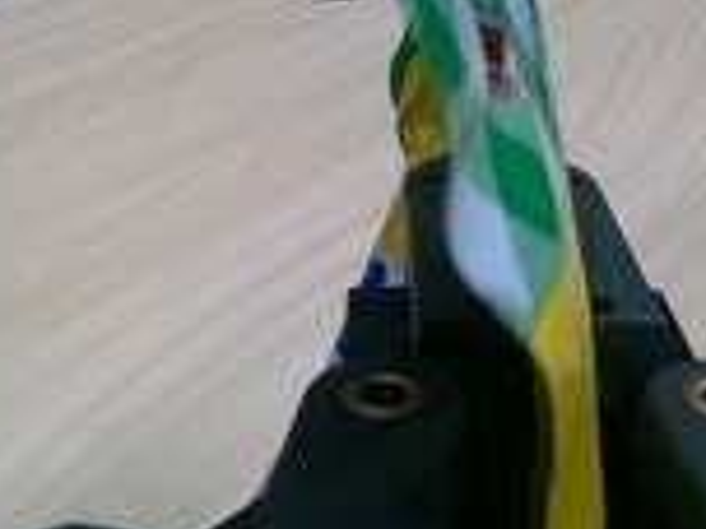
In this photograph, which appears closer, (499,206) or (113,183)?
(499,206)

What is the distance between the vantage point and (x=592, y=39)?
1.713 feet

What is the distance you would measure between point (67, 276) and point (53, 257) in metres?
0.010

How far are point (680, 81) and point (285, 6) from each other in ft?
0.670

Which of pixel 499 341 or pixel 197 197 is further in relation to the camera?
pixel 197 197

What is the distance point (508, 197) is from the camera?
2.87 inches

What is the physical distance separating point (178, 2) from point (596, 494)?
458mm

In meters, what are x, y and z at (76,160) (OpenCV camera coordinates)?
(-0.104, -0.040, 0.386)

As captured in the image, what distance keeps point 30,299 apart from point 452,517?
0.285 m

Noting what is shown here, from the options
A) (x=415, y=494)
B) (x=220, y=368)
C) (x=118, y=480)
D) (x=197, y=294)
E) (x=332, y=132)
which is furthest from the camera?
(x=332, y=132)

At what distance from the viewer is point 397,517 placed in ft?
0.210

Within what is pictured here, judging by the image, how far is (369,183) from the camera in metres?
0.399

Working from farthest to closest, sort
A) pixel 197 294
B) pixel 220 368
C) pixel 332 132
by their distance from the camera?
pixel 332 132, pixel 197 294, pixel 220 368

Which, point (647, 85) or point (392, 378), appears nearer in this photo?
point (392, 378)

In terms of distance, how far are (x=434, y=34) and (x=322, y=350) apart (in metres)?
0.258

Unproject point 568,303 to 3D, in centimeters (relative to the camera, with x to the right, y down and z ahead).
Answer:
(1.6, 0.3, 7.3)

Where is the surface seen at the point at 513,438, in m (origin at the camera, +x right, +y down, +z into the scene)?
(0.013, 0.014, 0.081)

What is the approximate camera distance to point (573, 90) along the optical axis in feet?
1.574

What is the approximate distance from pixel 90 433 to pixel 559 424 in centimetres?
24.2

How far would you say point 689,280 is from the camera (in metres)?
0.381

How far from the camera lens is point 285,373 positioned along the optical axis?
0.320m

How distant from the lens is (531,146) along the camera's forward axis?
76 mm

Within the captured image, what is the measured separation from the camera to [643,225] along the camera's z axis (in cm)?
40.5
